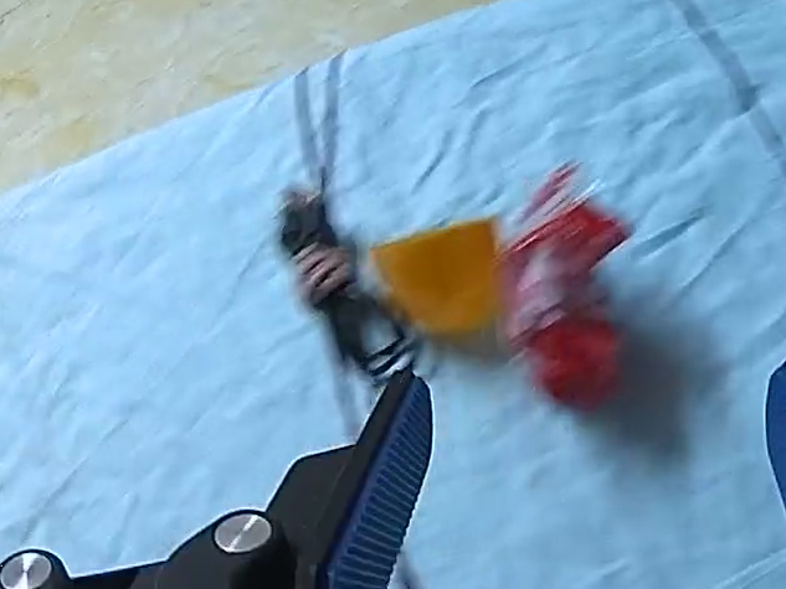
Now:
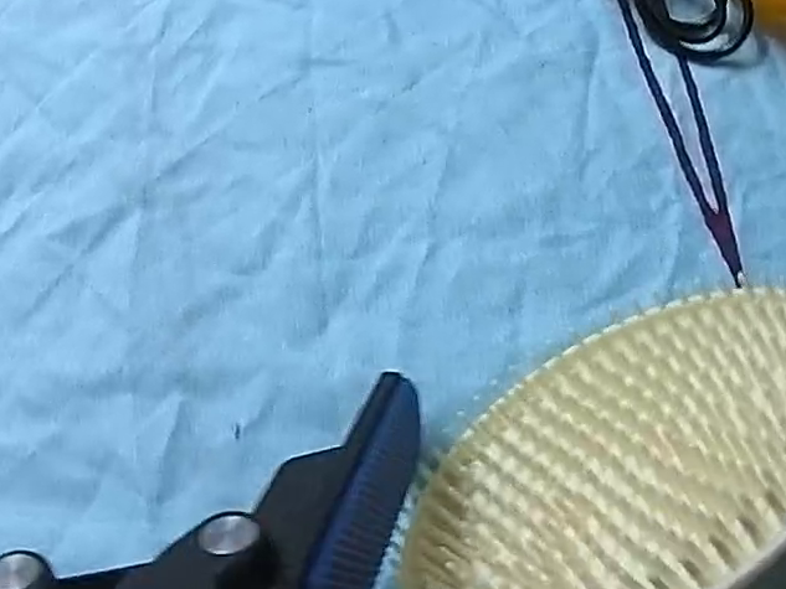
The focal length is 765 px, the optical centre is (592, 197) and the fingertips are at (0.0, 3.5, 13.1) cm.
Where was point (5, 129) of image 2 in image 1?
out of view
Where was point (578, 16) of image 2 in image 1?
[299, 355]
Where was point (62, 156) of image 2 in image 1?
out of view
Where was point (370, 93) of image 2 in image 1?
[167, 434]
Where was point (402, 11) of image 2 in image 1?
[185, 362]
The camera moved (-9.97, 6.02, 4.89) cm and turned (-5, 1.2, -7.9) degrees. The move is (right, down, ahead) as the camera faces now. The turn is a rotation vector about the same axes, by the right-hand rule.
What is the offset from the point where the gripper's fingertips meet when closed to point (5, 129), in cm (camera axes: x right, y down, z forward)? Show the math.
In image 1: out of view, so can't triangulate
Depth ≈ 14.5 cm
Right of the camera ≈ -14.3 cm
Down from the camera ≈ -1.7 cm
From the fingertips = (right, down, depth) - fingertips = (-14.3, -1.7, 14.5) - (0.0, 3.5, 13.1) = (-14.3, -5.2, 1.4) cm
Between the fingers? no
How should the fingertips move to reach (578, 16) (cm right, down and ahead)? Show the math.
In image 1: (299, 355)
Lens distortion: too large to triangulate
Depth ≈ 17.9 cm
Right of the camera = (x - centre x) · depth / focal length = (578 - 592) · 17.9 / 765 = -0.3 cm
Down from the camera = (y - centre y) · depth / focal length = (16 - 197) · 17.9 / 765 = -4.2 cm
From the fingertips = (right, down, depth) - fingertips = (-0.3, -4.2, 17.9) - (0.0, 3.5, 13.1) = (-0.3, -7.7, 4.8) cm
Between the fingers? no
